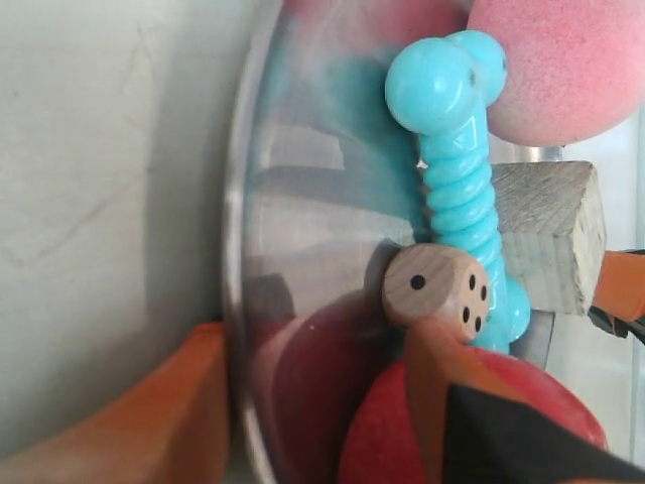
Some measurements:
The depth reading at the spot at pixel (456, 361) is 9.4 centimetres.
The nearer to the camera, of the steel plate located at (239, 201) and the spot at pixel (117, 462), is the spot at pixel (117, 462).
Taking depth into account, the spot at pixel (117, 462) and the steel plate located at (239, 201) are 6.8 centimetres apart.
